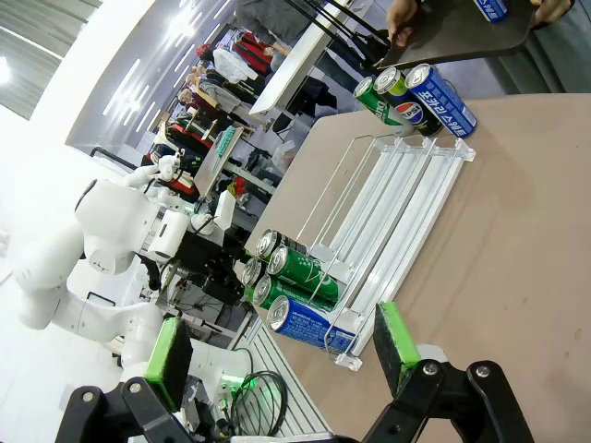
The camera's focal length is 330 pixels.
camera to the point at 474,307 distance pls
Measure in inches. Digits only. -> 14.0
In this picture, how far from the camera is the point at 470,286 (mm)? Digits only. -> 374
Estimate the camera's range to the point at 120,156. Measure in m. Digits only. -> 4.256
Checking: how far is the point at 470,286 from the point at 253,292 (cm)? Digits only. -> 33.8
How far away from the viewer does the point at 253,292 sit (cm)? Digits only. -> 55.1
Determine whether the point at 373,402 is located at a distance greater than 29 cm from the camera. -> Yes.
